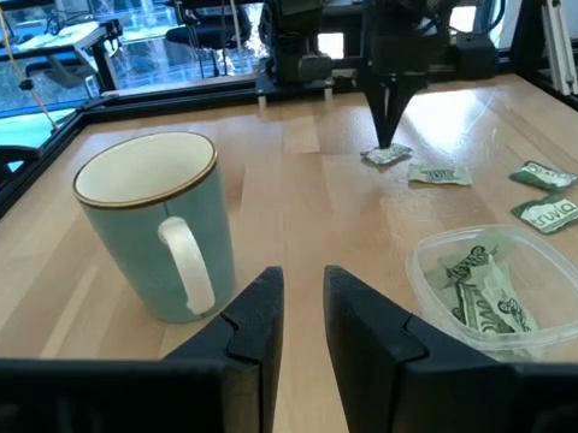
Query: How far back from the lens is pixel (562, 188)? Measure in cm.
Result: 37.9 cm
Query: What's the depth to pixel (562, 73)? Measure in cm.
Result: 55.9 cm
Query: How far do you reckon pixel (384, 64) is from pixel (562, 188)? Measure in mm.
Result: 209 mm
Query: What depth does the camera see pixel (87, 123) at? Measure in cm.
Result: 65.9 cm
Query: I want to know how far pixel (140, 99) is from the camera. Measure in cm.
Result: 69.5 cm
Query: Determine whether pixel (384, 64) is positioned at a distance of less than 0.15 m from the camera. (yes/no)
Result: No
